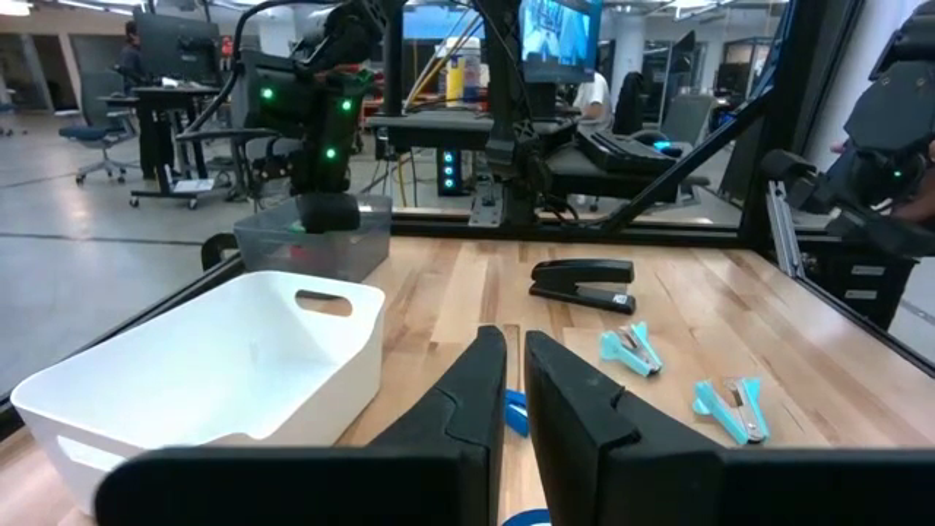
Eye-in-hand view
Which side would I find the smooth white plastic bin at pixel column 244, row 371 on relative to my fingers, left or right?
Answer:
left
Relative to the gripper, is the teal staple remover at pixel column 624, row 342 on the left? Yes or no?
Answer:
no
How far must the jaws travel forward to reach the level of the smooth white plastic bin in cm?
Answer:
23.7
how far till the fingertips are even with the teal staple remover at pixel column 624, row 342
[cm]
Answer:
31.5
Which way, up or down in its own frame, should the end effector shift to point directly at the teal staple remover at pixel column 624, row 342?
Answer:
down
